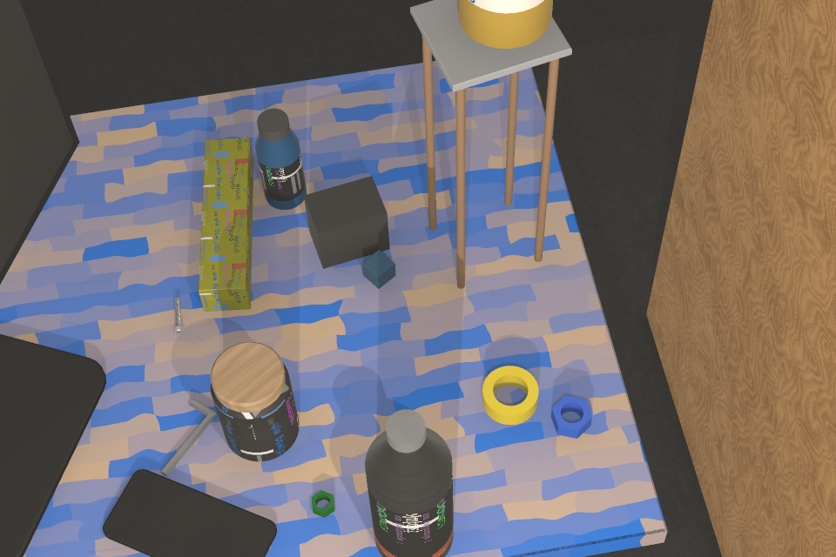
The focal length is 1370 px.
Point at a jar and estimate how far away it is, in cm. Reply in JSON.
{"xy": [254, 401], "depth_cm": 115.3}
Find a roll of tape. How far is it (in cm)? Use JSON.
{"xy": [510, 411], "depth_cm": 124.2}
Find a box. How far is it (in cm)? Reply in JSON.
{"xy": [226, 225], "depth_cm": 133.9}
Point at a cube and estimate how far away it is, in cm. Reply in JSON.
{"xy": [379, 269], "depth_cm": 132.5}
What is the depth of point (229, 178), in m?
1.370
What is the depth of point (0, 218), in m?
1.183
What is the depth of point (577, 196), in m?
2.191
